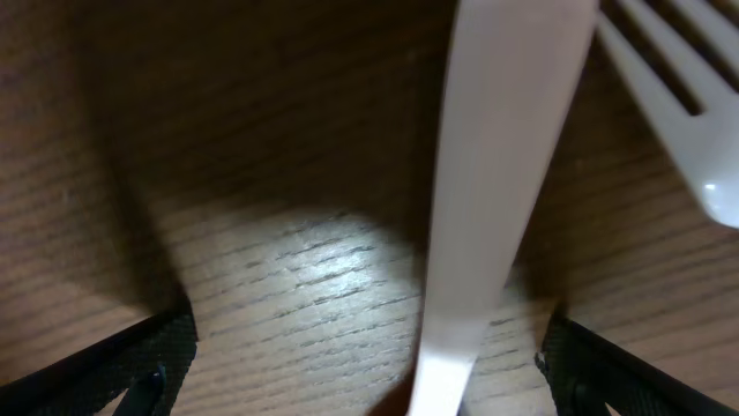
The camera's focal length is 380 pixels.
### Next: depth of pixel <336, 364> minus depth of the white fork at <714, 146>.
That's about 1.2 inches.

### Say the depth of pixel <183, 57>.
Roughly 2.8 inches from the viewpoint.

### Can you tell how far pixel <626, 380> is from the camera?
Roughly 2.6 inches from the viewpoint.

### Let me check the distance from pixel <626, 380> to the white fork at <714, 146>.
My estimate is 1.8 inches.

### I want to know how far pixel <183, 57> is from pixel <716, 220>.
Estimated: 4.5 inches.

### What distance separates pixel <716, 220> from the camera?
3.1 inches.

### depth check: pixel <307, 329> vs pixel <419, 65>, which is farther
Farther: pixel <307, 329>

